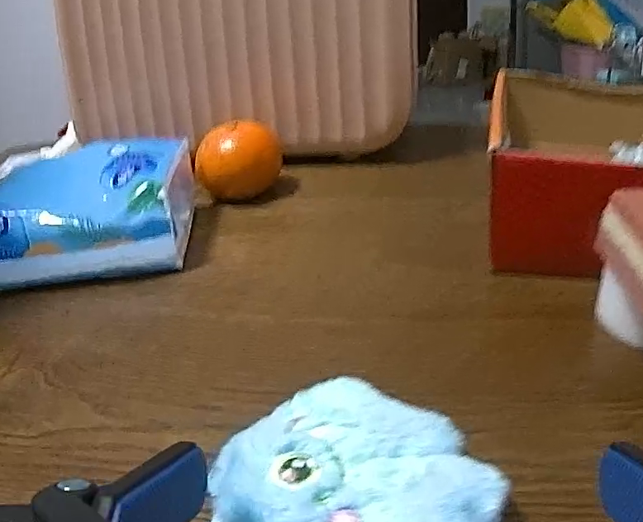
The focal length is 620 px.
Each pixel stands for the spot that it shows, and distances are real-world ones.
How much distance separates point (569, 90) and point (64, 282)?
1.347ft

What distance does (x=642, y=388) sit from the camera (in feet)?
0.759

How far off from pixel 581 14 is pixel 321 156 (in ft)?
7.427

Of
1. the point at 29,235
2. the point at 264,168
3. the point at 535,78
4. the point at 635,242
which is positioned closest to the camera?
the point at 635,242

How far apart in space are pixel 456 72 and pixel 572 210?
401.0cm

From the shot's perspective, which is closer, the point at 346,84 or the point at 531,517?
the point at 531,517

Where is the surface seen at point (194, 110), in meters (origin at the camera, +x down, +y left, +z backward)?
(-0.123, 0.106, -0.492)

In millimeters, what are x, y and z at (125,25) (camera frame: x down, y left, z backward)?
(-193, 165, -465)

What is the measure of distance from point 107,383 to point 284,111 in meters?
0.282

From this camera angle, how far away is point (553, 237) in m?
0.307

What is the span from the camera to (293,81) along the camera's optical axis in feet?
1.536

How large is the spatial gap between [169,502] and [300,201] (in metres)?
0.337

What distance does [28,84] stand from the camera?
2784 mm

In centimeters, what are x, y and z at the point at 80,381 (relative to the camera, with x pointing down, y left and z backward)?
(5.5, 11.6, -27.6)

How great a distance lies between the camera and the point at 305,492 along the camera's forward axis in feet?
0.525

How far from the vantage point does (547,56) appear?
8.912 ft

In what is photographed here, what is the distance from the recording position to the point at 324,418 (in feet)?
0.615

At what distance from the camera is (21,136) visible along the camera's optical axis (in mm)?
2926

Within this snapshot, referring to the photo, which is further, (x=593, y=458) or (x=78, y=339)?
(x=78, y=339)

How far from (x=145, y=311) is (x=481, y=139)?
1.137ft

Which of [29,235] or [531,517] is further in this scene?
[29,235]

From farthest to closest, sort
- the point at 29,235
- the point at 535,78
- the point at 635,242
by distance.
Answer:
the point at 535,78 → the point at 29,235 → the point at 635,242

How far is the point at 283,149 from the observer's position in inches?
19.71
